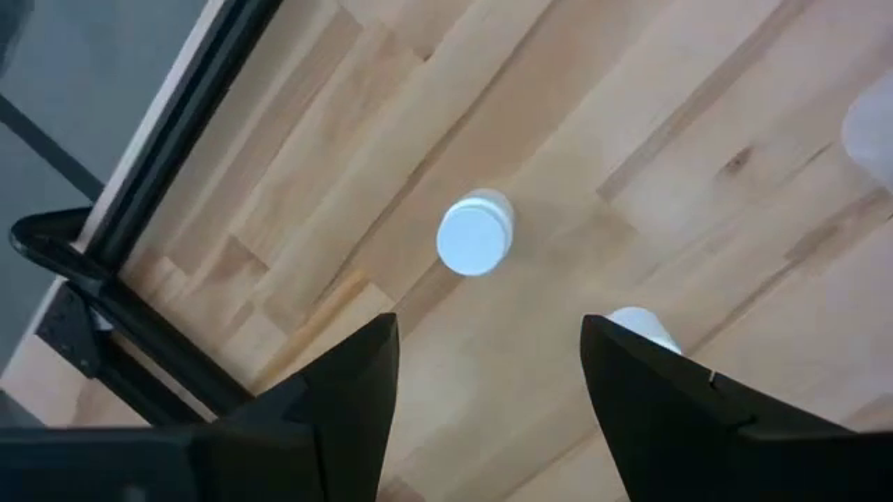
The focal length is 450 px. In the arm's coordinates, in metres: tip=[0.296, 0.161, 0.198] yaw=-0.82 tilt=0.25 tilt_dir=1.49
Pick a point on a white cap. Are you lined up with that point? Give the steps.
White cap: pixel (479, 218)
Spot straight below the gripper: (518, 233)
Offset right in the picture ≈ -0.017 m
Offset up in the picture ≈ 0.017 m
Picture right, in the arm's axes = (cos(yaw), sin(yaw)) = (cos(-0.82), sin(-0.82)) = (0.682, -0.731)
Picture up, in the arm's axes = (-sin(yaw), cos(yaw)) = (0.731, 0.682)
Move = offset right × picture right + offset up × picture up = -0.017 × (0.682, -0.731) + 0.017 × (0.731, 0.682) = (0.001, 0.024) m
New position = tip + move = (0.296, 0.161) + (0.001, 0.024) = (0.297, 0.185) m
Distance to move = √(0.001² + 0.024²) = 0.024 m
Lined up (within 0.02 m)? 0.024 ≥ 0.02, so no
